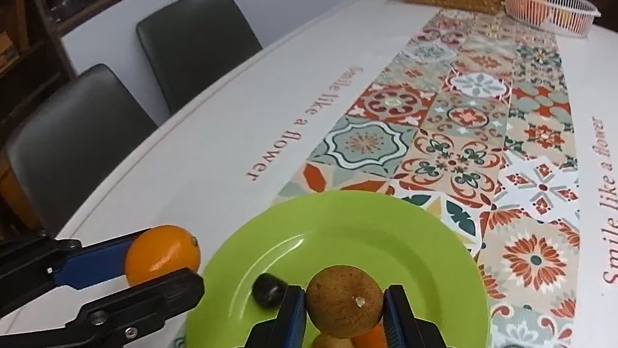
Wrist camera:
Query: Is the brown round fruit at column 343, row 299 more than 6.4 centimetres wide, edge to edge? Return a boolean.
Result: false
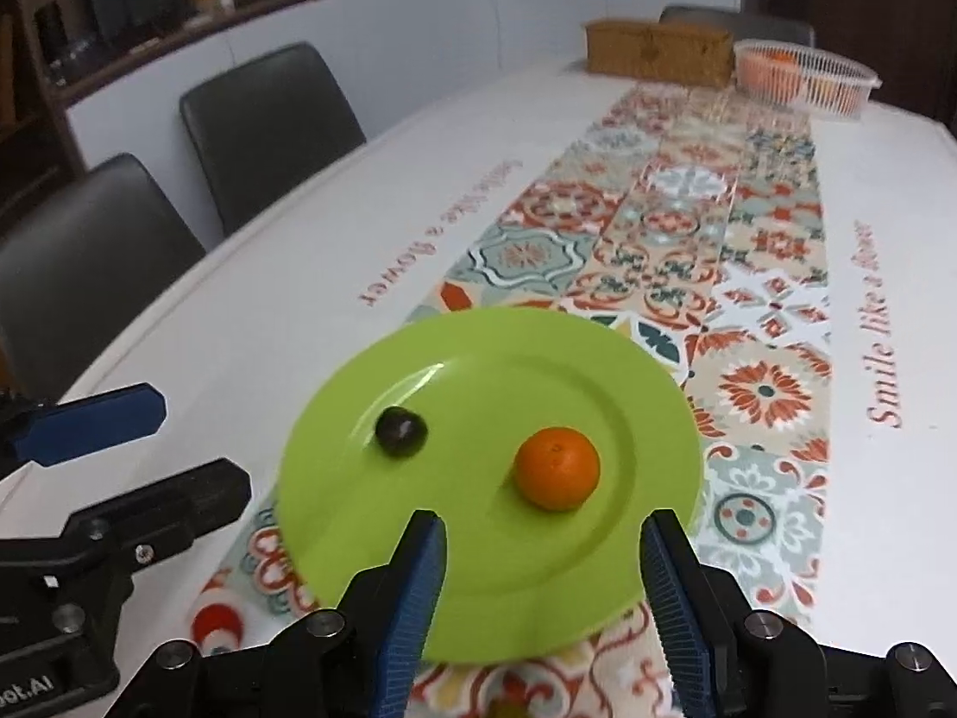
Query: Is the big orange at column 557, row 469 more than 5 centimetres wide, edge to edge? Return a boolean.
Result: false
